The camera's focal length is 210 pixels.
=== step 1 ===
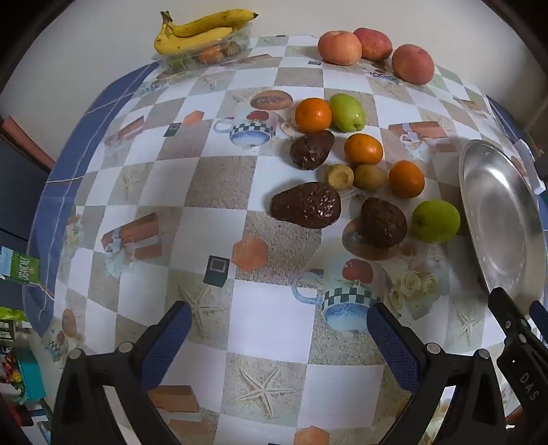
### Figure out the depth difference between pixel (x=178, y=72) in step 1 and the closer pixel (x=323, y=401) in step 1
Approx. 15.2 cm.

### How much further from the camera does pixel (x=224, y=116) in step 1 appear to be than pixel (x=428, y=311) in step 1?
Approx. 7.8 cm.

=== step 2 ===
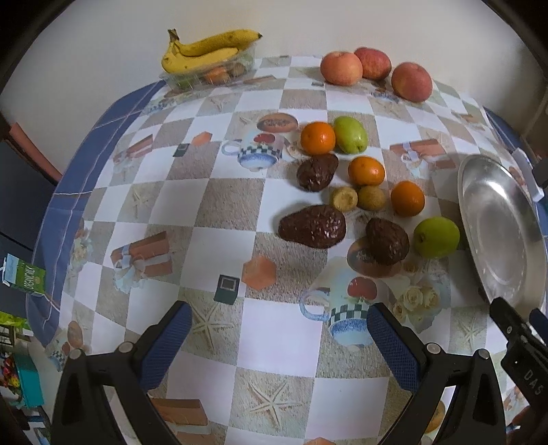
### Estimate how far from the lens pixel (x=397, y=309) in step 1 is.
Approx. 14.9 cm.

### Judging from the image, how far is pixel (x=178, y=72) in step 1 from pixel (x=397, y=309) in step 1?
Approx. 51.6 cm.

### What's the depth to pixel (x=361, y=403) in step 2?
Approx. 12.9 cm.

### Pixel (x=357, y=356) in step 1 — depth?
Approx. 14.3 cm.

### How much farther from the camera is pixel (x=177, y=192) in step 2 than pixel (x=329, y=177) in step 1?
5.5 cm.

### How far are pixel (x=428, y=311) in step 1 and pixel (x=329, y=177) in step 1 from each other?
Approx. 15.1 cm.

